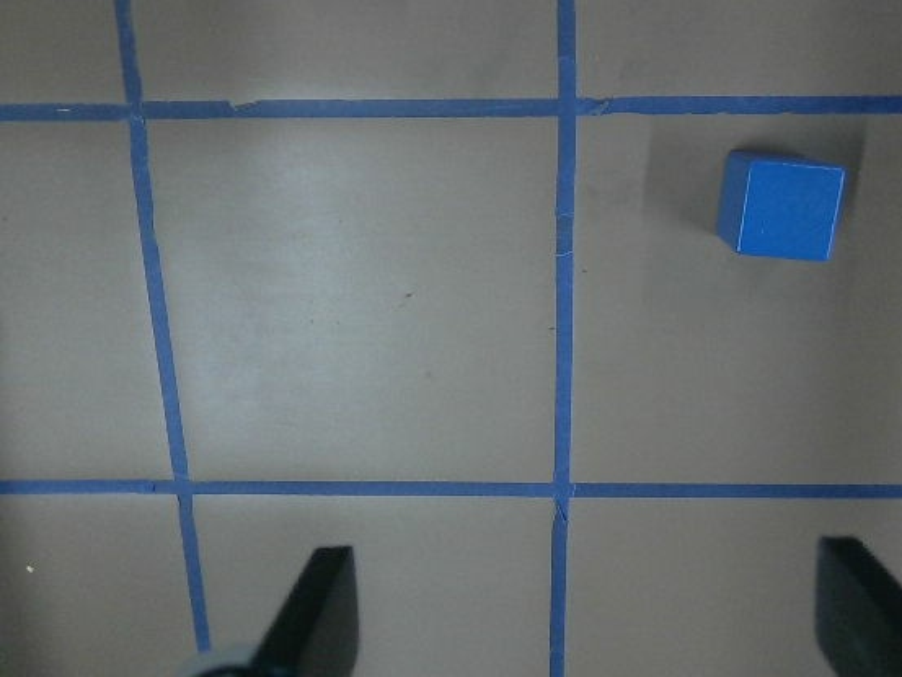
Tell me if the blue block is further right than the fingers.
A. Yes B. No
A. Yes
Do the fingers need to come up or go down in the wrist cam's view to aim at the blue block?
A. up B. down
A. up
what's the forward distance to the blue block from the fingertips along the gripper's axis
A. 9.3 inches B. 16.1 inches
A. 9.3 inches
